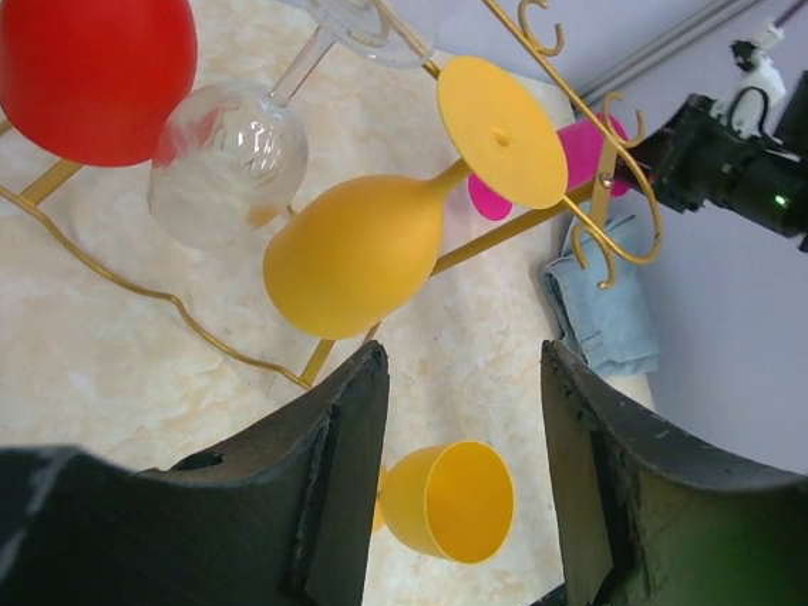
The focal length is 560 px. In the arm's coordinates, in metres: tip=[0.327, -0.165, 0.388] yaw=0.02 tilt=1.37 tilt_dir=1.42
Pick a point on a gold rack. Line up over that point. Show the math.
Gold rack: pixel (595, 191)
Going straight down, the gripper lands at: (164, 473)
Offset right in the image ≈ 0.117 m
Offset up in the image ≈ 0.124 m
Image right, in the arm's axes = (cos(yaw), sin(yaw)) = (cos(0.02), sin(0.02)) = (1.000, 0.020)
Image up, in the arm's axes = (-sin(yaw), cos(yaw)) = (-0.020, 1.000)
Move = offset right × image right + offset up × image up = 0.117 × (1.000, 0.020) + 0.124 × (-0.020, 1.000) = (0.115, 0.126) m
New position = tip + move = (0.327, -0.165) + (0.115, 0.126) = (0.442, -0.039) m
Distance to move = √(0.115² + 0.126²) = 0.171 m
Lined up to begin with (within 0.02 m)? 0.171 ≥ 0.02, so no
